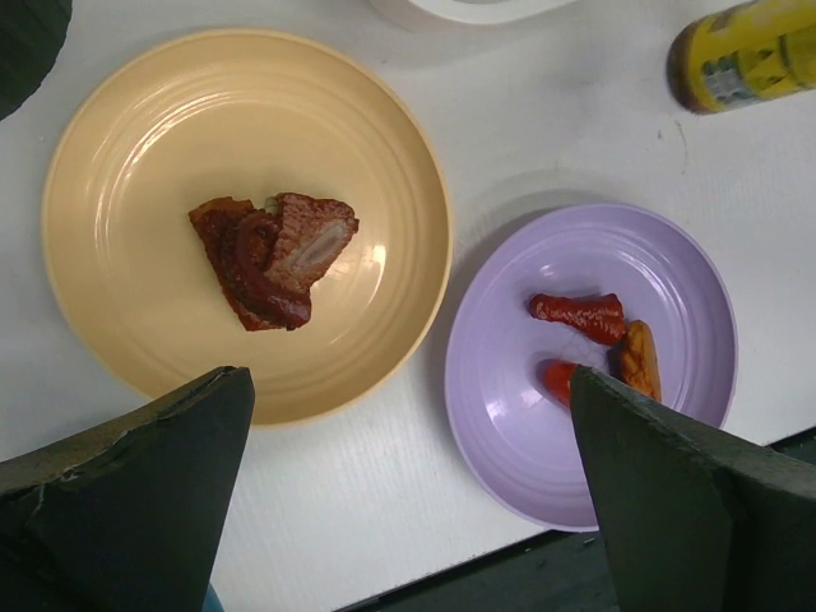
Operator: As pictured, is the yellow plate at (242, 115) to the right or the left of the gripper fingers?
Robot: left
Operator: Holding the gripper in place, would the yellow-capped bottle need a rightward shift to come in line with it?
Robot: no
